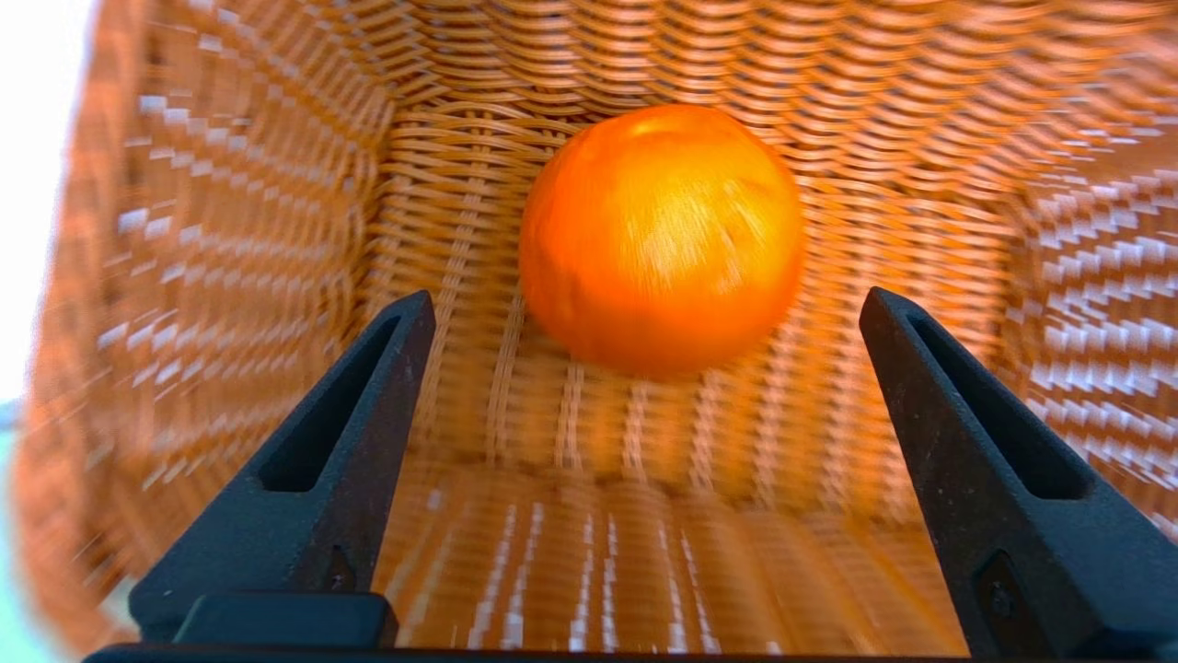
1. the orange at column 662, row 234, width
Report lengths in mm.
76 millimeters
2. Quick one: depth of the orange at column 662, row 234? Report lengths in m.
0.145 meters
